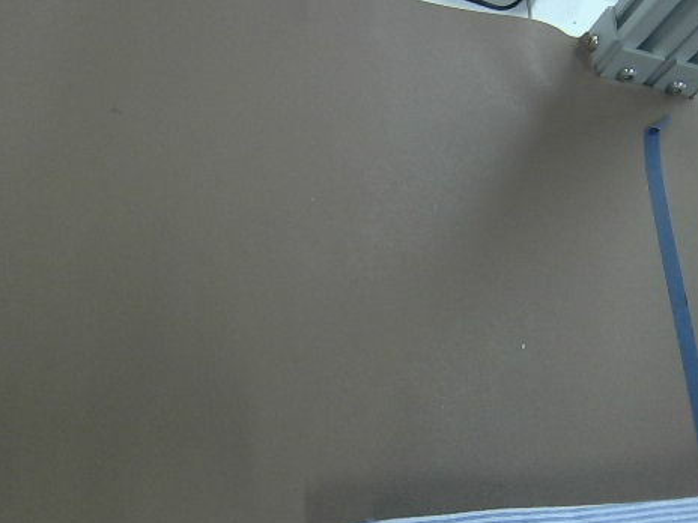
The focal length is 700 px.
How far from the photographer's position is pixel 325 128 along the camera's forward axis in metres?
0.336

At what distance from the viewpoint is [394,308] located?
301 mm

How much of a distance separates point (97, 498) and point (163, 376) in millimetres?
48

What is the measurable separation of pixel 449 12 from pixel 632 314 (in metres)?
0.193

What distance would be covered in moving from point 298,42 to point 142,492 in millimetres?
230

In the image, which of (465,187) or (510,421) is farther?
(465,187)

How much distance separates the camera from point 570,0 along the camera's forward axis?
2.013 ft

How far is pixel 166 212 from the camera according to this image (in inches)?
11.42

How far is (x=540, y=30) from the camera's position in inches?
16.25

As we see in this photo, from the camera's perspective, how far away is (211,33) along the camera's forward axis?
1.123ft

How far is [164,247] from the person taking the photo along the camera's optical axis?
0.283 meters

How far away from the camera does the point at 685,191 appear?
0.388m

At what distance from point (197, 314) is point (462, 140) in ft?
0.545

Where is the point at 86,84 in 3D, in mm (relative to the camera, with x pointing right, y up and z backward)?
(-116, 78, -307)

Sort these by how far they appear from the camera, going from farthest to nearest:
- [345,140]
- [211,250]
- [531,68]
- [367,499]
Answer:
[531,68] > [345,140] > [211,250] > [367,499]

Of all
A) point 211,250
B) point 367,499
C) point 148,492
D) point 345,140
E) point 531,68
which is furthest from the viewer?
point 531,68

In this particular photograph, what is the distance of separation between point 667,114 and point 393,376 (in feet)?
0.804

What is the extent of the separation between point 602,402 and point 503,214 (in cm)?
9.8

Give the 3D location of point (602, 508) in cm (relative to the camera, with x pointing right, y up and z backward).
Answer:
(10.2, -10.0, -28.4)

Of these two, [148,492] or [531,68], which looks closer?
[148,492]

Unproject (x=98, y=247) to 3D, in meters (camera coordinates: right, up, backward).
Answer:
(-0.100, 0.006, -0.274)

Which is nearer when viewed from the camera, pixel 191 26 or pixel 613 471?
pixel 613 471

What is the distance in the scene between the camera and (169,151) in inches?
11.99
